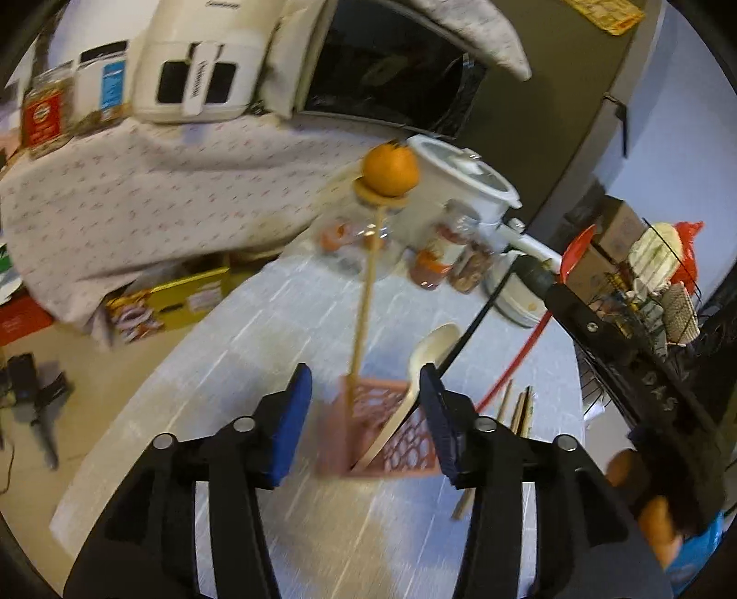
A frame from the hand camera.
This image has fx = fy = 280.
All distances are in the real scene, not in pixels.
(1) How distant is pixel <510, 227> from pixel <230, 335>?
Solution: 54.9 cm
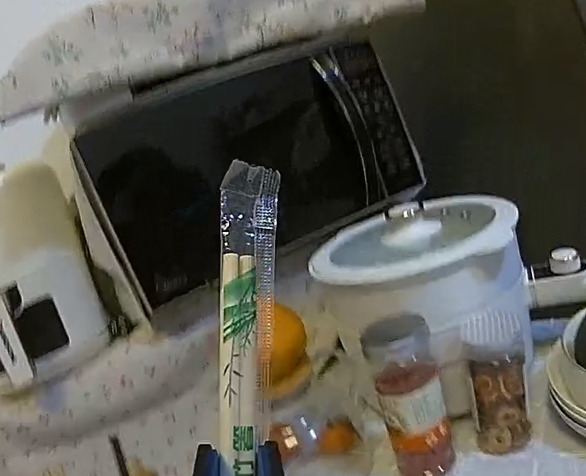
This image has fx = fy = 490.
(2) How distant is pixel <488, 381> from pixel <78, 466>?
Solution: 53.2 cm
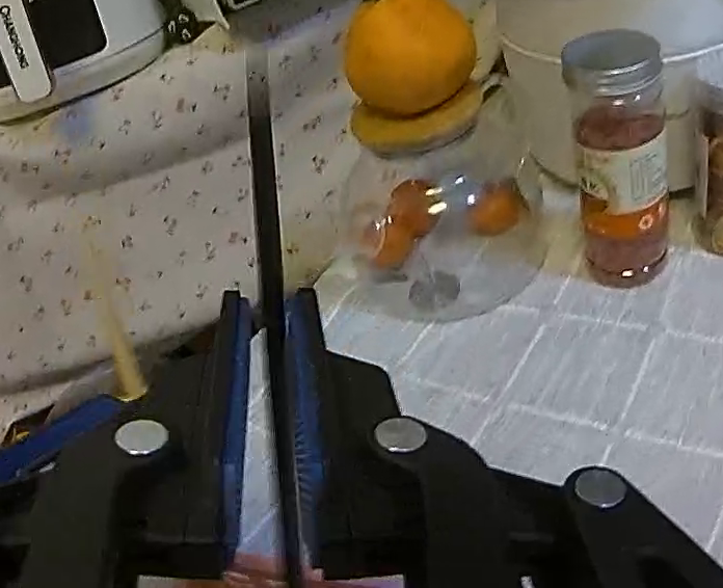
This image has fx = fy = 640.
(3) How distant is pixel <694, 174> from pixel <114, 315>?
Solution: 52.9 cm
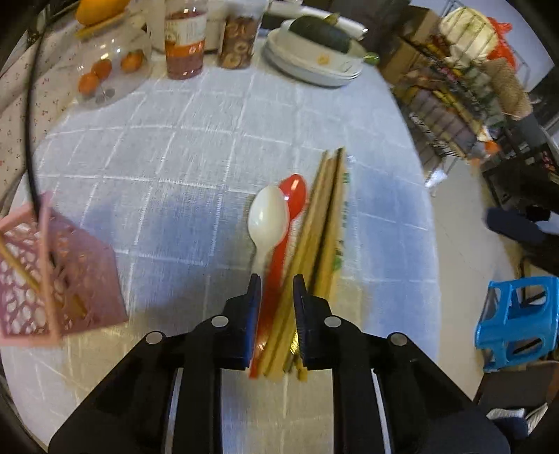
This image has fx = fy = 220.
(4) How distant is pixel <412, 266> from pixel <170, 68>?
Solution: 42.1 cm
